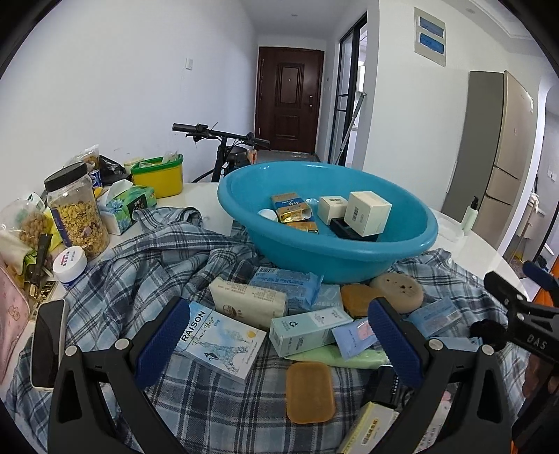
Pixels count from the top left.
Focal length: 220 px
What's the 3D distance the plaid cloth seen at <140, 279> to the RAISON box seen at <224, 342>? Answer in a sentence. The real-world distance between the plaid cloth seen at <140, 279> and the RAISON box seen at <224, 342> is approximately 14.4 cm.
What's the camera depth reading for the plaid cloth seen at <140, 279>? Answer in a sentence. The depth of the plaid cloth seen at <140, 279> is 23.2 cm.
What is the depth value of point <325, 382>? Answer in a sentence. The estimated depth of point <325, 382> from the camera is 15.7 cm.
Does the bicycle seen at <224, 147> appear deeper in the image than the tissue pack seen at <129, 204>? Yes.
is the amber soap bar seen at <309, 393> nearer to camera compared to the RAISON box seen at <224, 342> Yes.
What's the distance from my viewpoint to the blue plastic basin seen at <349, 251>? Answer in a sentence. The estimated depth of the blue plastic basin seen at <349, 251> from the camera is 18.4 cm.
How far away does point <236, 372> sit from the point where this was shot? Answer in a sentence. The range from the camera to point <236, 372> is 15.8 cm.
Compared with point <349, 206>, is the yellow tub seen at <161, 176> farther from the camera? Yes.
